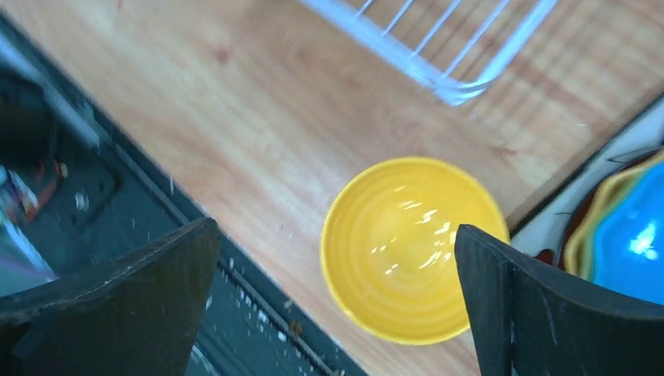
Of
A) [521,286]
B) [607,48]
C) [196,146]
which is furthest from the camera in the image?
[196,146]

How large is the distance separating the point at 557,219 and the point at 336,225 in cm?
16.0

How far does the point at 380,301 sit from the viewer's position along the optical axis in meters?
0.282

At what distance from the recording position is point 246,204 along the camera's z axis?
1.166 feet

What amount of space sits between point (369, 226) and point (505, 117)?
5.55 inches

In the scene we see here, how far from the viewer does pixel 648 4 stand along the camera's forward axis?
0.295 meters

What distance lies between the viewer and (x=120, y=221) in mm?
381

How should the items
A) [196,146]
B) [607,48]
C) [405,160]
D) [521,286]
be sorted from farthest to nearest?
[196,146] → [607,48] → [405,160] → [521,286]

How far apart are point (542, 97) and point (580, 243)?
0.125 meters

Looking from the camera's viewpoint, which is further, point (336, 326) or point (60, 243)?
point (60, 243)

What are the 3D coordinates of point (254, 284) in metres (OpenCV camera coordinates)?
(-0.066, 0.082, 0.350)

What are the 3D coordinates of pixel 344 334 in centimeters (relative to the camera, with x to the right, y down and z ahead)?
(1.1, 11.8, 32.4)

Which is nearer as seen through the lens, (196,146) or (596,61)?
(596,61)

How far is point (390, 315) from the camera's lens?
0.276m

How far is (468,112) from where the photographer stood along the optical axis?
0.319 meters

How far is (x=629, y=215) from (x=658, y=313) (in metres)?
0.210

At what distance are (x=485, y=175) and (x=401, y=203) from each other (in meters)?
0.076

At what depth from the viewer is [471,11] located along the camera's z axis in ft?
1.071

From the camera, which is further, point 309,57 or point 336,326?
point 309,57

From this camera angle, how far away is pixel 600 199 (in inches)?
9.71

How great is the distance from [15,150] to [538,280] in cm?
42.9

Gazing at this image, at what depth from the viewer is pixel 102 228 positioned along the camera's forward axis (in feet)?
1.262

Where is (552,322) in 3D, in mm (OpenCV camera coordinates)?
(43, 26, 76)
